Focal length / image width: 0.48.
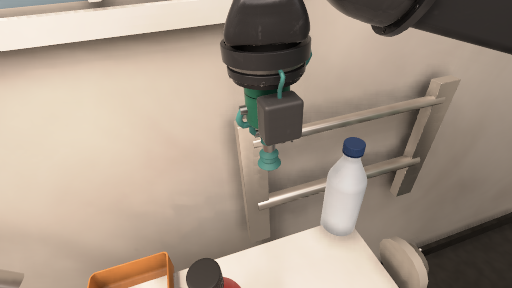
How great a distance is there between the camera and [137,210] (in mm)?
610

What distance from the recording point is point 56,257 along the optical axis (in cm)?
61.6

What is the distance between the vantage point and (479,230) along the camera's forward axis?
1370mm

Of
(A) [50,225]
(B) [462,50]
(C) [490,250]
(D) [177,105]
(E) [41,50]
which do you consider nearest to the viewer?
(E) [41,50]

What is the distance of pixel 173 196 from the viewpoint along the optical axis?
2.034 ft

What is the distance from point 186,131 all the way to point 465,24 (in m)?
0.465

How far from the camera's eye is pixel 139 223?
63.6cm

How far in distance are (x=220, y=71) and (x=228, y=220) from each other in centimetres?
43.8

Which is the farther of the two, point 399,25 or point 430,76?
point 430,76

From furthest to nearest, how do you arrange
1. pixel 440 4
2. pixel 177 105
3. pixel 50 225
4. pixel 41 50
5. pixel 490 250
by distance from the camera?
pixel 490 250 → pixel 50 225 → pixel 177 105 → pixel 41 50 → pixel 440 4

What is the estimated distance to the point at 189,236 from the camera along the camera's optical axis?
722 mm

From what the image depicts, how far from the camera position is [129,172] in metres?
0.544

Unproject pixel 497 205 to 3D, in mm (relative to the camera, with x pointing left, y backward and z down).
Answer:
(-1261, -1330, 321)

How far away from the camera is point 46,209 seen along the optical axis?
1.752ft

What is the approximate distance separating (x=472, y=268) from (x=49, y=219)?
1.752 meters

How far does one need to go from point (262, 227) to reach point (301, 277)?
10.74 inches

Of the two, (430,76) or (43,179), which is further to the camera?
(430,76)

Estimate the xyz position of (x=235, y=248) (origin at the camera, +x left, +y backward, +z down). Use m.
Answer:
(0.066, -0.825, 0.338)

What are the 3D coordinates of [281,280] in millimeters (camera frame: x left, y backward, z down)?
(-44, -442, 237)

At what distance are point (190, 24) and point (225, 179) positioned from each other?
369mm

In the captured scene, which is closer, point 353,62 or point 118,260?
point 353,62

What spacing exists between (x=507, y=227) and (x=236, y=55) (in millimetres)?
1988

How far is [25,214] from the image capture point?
52.6 centimetres
